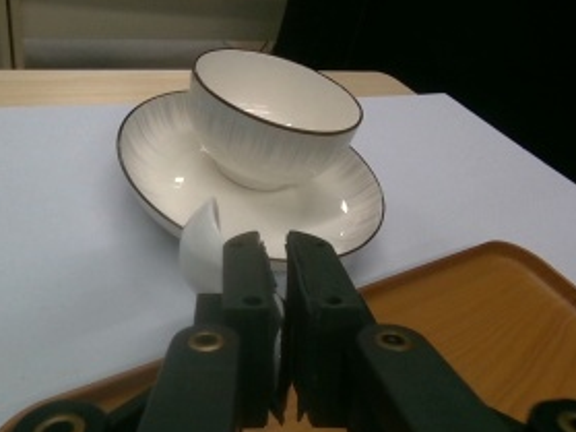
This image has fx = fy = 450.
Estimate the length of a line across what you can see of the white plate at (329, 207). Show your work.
Physical span ≈ 16.8 cm
Edge pixels: (117, 142), (377, 231)
Span in pixels = √((377 − 117)² + (231 − 142)²) = 275 px
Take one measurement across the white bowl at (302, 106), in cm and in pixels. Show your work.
Physical span ≈ 9.6 cm
Edge pixels: (190, 97), (345, 149)
Span in pixels = √((345 − 190)² + (149 − 97)²) = 163 px
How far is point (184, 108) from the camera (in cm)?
33.4
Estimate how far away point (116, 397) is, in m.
0.185
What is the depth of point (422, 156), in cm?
43.2
